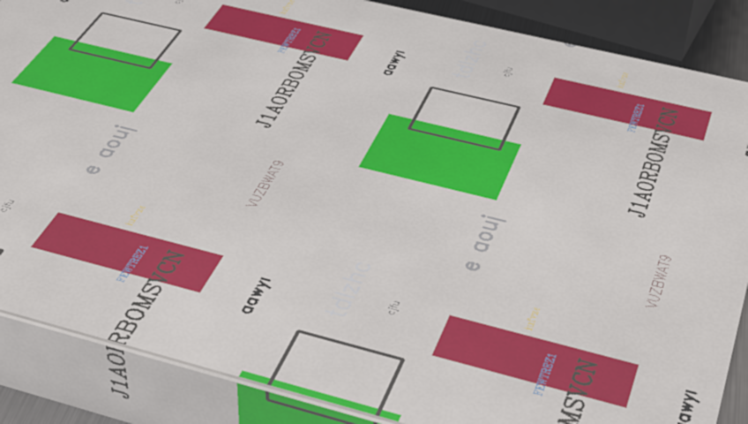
What is the distance between the camera and pixel (230, 174) (millimeters)?
Answer: Estimated at 393 mm.
Distance of pixel (430, 314) from the lens (millimeters)?
Answer: It's 355 mm away.
I want to know how far pixel (481, 410) is from the camera. Answer in millimeters.
Answer: It's 332 mm away.
Determine the distance from pixel (627, 117) to pixel (475, 331). Answer in millimeters.
Answer: Straight line: 98 mm.
